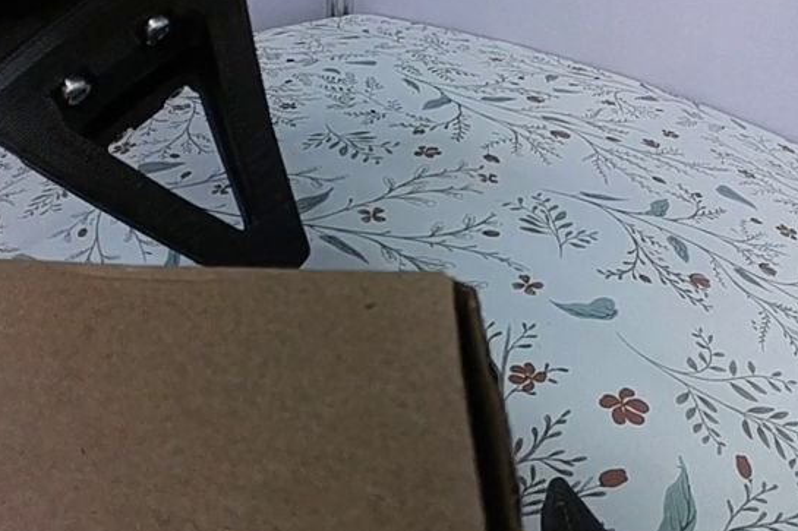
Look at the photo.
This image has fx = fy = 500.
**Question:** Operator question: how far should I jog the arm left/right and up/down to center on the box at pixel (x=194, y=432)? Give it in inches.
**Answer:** 1.5 inches left and 1.4 inches up.

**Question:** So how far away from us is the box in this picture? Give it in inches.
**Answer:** 2.5 inches.

